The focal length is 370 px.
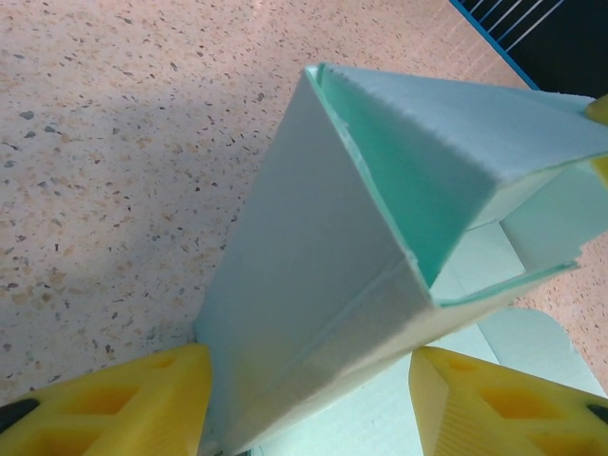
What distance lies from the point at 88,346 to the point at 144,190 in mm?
61

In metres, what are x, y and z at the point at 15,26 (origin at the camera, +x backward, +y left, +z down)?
(-0.152, 0.119, -0.083)

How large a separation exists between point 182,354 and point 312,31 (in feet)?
0.826

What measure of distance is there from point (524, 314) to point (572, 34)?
43.5 cm

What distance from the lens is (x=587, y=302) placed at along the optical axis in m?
0.278

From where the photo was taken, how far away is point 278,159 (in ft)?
0.231

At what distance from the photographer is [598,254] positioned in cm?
32.9

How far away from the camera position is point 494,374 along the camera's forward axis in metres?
0.073

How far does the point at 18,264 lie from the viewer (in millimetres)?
114

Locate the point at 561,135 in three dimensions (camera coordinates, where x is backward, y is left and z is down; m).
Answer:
(-0.065, -0.046, -0.016)

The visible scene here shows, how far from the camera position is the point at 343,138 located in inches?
2.23

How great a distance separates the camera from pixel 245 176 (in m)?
0.174

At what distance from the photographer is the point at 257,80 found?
0.691ft

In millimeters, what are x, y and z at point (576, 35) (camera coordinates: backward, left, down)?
(-464, -345, -244)

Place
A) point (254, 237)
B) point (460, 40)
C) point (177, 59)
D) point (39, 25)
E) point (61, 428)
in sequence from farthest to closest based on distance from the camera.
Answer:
point (460, 40), point (177, 59), point (39, 25), point (254, 237), point (61, 428)

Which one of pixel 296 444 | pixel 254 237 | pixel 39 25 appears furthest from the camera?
pixel 39 25

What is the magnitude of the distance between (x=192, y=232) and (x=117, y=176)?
0.036 m

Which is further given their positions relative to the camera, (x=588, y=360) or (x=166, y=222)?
(x=588, y=360)

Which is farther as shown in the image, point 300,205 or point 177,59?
point 177,59

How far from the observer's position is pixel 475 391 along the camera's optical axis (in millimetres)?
67

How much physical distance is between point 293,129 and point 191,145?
0.115m

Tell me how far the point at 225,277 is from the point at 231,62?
0.151 m

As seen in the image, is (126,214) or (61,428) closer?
(61,428)
